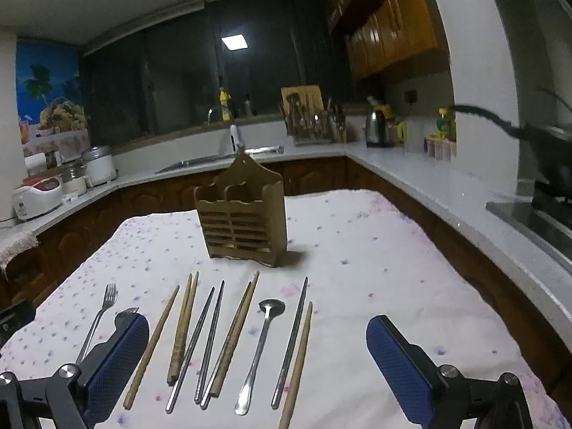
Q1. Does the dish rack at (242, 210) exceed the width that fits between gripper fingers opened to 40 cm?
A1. no

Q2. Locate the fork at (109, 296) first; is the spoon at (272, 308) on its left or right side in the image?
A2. right

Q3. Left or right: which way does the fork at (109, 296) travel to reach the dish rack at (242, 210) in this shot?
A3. right

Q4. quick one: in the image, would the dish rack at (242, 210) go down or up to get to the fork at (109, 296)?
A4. down

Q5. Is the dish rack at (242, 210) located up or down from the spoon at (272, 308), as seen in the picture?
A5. up

